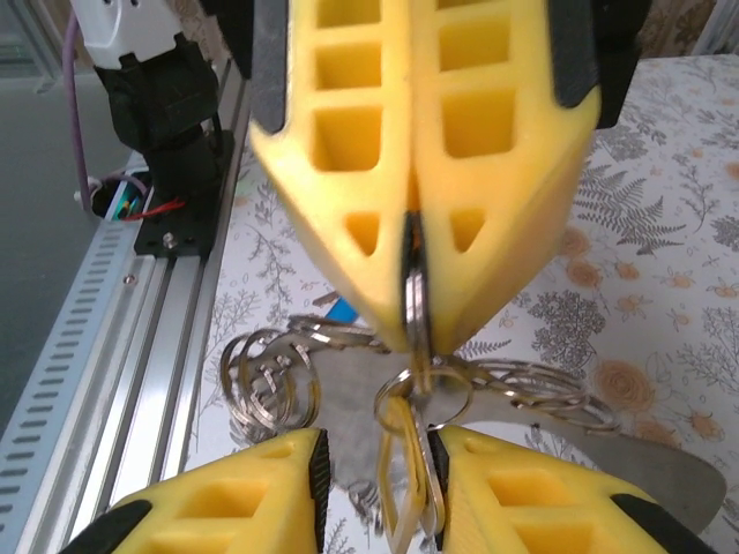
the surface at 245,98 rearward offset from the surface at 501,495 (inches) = 21.0
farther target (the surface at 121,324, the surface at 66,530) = surface at 121,324
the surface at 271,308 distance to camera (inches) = 14.8
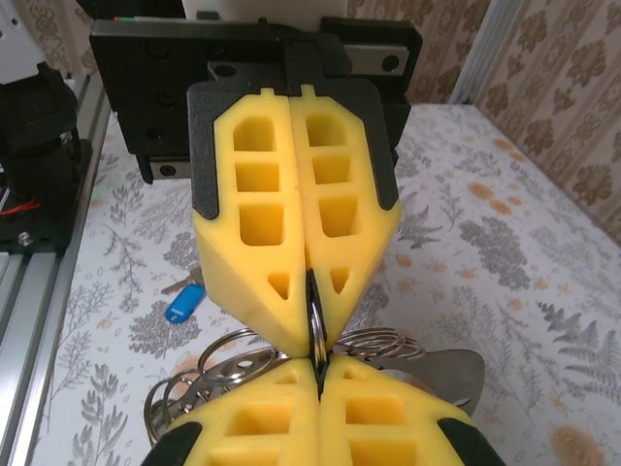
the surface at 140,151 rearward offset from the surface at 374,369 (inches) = 2.0
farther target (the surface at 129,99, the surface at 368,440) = surface at 129,99
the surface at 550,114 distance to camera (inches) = 26.8
